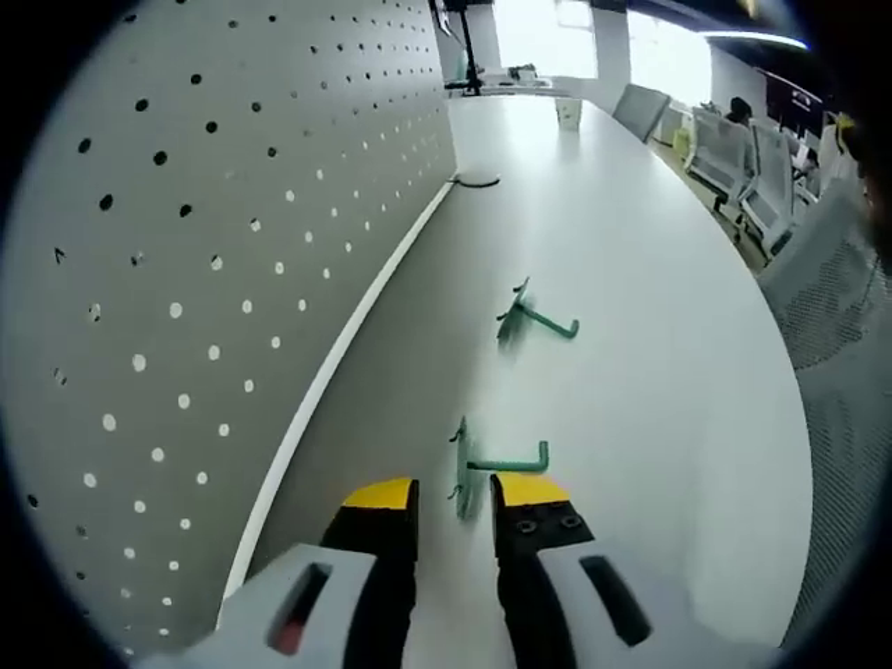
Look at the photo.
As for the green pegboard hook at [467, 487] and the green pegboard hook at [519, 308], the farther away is the green pegboard hook at [519, 308].
